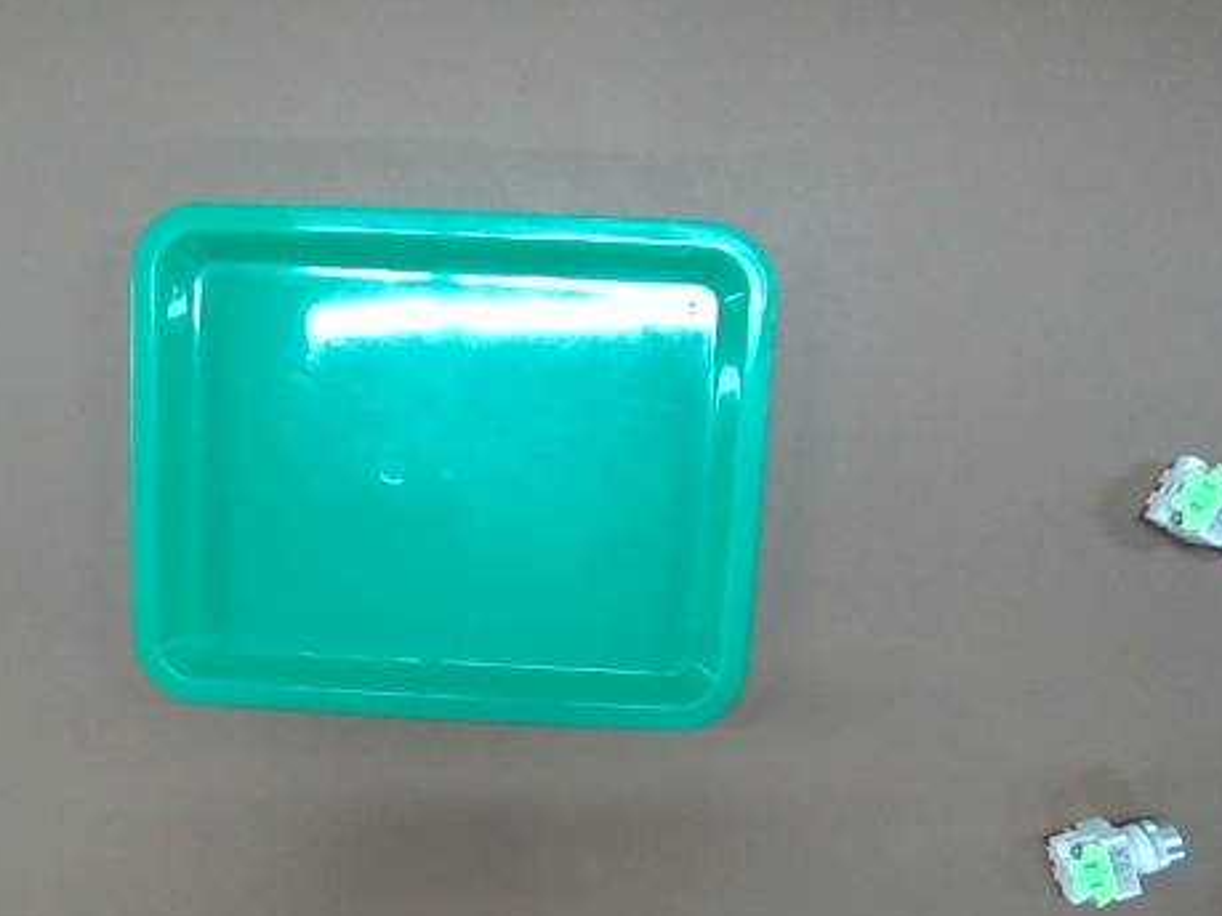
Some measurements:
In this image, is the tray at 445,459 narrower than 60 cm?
yep

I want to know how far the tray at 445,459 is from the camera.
56.6 cm

